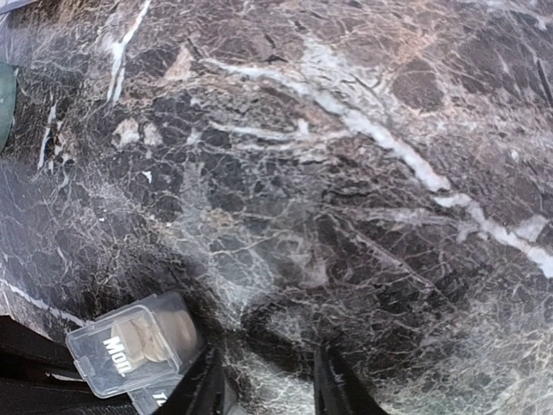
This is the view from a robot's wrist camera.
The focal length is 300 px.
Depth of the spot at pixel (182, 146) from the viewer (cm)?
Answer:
About 10.4cm.
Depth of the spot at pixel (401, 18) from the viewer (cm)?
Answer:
About 7.6cm.
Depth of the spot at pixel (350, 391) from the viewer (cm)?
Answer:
About 6.7cm.
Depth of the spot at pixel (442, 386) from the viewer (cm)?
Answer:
About 8.2cm.
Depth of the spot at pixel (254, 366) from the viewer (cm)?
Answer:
About 10.4cm.
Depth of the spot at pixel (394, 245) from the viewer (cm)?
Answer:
About 8.5cm.
